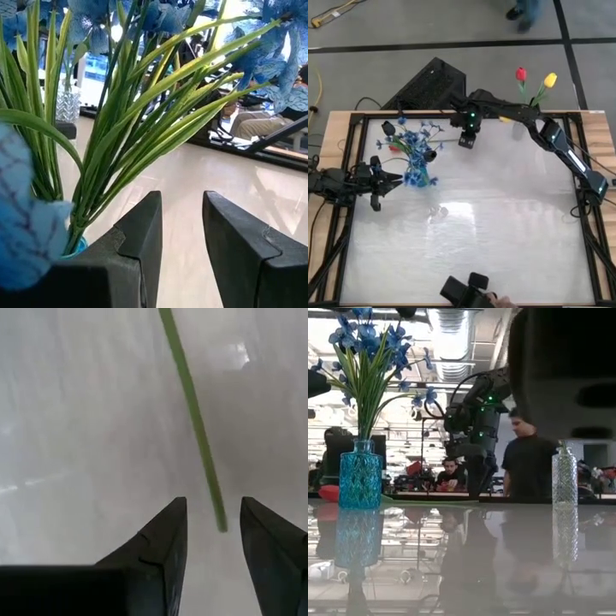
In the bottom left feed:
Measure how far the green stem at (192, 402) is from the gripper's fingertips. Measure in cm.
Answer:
4.7 cm.
